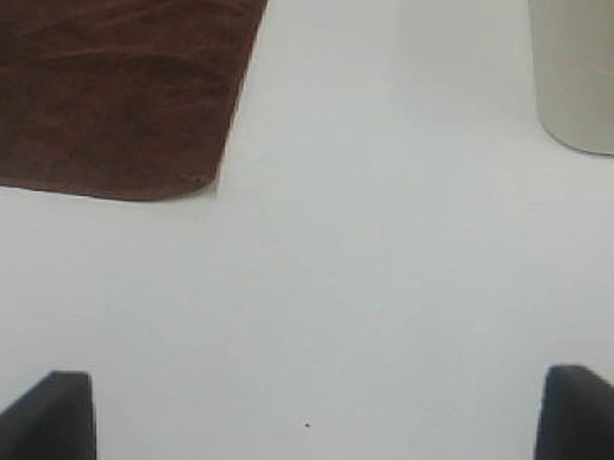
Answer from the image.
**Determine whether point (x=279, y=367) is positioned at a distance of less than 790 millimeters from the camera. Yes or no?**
yes

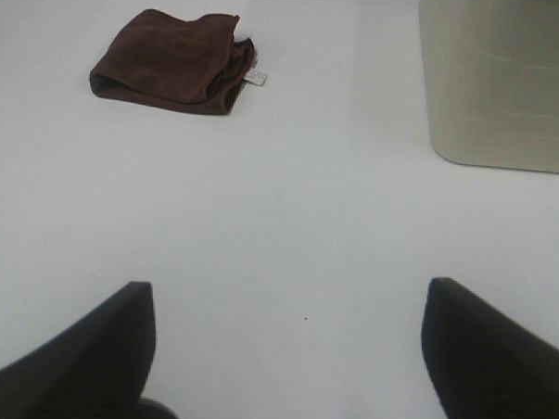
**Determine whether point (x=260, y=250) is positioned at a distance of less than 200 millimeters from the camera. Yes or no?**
no

